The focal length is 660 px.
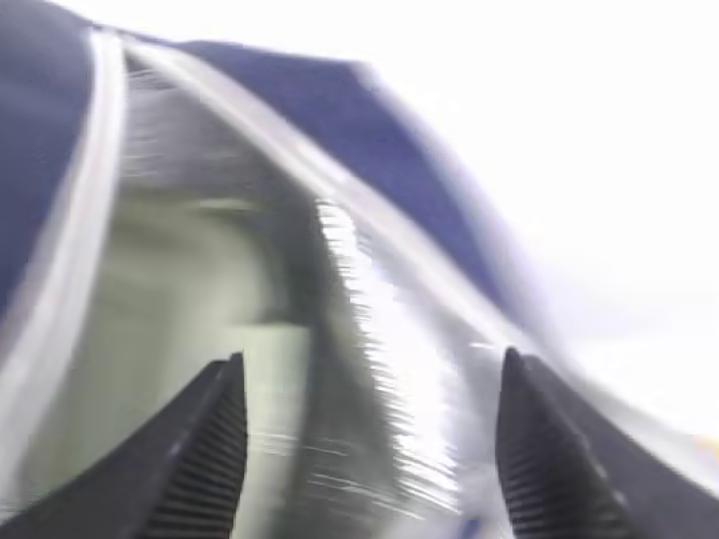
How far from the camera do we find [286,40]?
0.861 ft

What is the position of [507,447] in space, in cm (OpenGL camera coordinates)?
(2.5, -3.0, -11.2)

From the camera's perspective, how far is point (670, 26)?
0.559 ft

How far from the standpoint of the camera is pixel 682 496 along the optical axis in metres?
0.07

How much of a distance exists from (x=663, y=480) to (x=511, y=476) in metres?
0.04

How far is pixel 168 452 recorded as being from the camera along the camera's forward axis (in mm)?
86

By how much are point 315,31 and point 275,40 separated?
2.3 cm

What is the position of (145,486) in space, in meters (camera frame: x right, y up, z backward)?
(-0.025, -0.025, -0.078)

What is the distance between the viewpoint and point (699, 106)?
16.7cm

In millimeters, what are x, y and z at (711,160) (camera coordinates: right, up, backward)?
(90, 28, -166)

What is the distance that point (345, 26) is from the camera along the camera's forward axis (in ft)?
0.79

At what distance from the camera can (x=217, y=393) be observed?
0.333 feet

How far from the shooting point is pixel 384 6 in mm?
229

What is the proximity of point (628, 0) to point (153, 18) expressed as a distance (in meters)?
0.23

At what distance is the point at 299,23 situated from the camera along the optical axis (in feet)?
0.84
